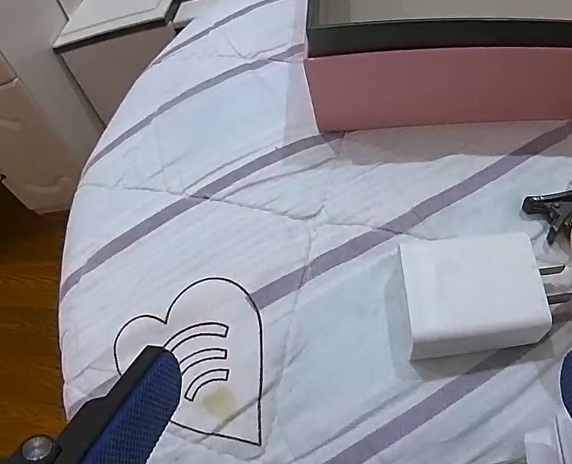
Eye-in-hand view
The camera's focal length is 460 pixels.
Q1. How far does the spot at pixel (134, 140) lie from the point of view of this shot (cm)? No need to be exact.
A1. I'd estimate 24 cm.

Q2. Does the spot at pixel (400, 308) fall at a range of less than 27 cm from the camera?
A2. yes

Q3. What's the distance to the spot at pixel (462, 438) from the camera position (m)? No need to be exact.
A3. Approximately 0.14 m.

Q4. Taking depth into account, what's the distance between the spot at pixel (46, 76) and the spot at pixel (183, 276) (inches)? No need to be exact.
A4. Around 37 in.

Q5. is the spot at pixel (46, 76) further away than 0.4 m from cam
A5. yes

